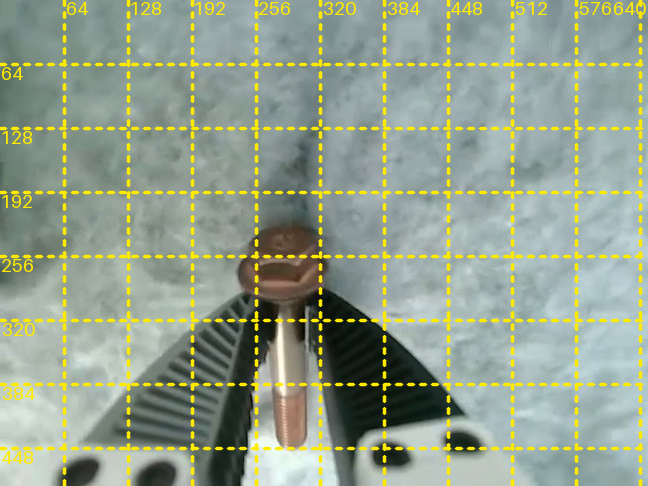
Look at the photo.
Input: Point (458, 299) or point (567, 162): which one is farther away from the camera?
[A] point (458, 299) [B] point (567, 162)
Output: [A] point (458, 299)
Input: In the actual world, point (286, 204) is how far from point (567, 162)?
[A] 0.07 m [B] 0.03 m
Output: [A] 0.07 m
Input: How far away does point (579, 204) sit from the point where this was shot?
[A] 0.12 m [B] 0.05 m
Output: [A] 0.12 m
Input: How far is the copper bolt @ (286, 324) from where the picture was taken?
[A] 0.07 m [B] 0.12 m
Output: [B] 0.12 m
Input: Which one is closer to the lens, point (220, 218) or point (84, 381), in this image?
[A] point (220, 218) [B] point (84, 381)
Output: [A] point (220, 218)
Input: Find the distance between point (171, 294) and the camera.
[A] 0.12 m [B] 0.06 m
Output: [A] 0.12 m
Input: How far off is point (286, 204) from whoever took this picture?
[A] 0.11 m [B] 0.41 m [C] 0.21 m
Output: [A] 0.11 m
